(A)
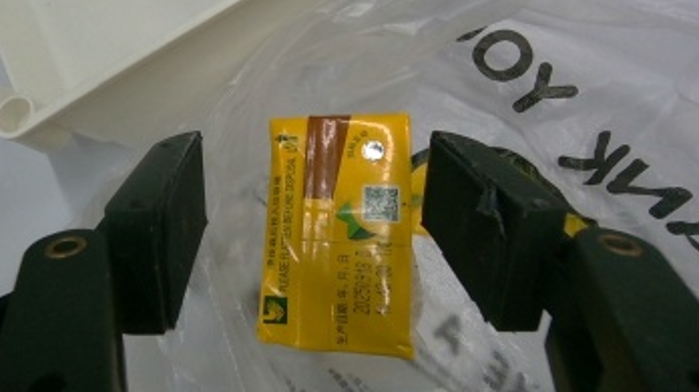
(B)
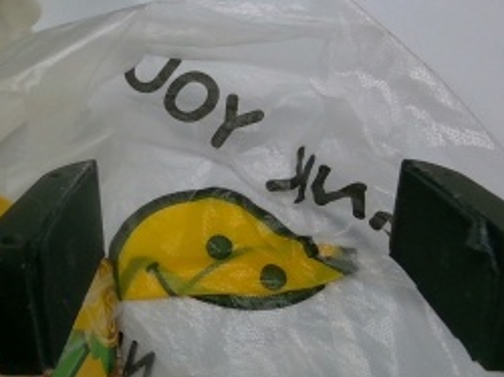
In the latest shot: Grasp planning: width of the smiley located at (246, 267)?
around 5.0 centimetres
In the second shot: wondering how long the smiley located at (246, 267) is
around 10.4 centimetres
